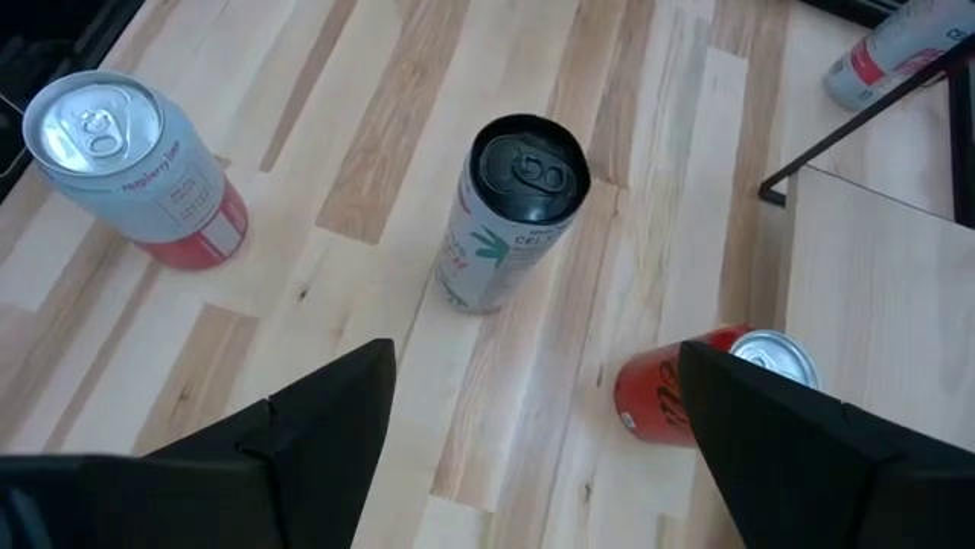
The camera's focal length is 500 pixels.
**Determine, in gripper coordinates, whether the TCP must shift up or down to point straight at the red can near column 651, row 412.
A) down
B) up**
A

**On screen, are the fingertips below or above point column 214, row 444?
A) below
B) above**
B

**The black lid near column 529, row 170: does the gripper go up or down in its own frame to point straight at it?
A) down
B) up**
B

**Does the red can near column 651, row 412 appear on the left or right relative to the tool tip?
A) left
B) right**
B

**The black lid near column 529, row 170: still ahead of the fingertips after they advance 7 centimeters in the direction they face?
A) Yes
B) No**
A

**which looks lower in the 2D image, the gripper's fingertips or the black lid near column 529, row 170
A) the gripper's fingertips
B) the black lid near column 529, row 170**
A

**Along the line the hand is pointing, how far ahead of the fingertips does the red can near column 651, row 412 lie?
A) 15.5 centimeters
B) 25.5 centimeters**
A

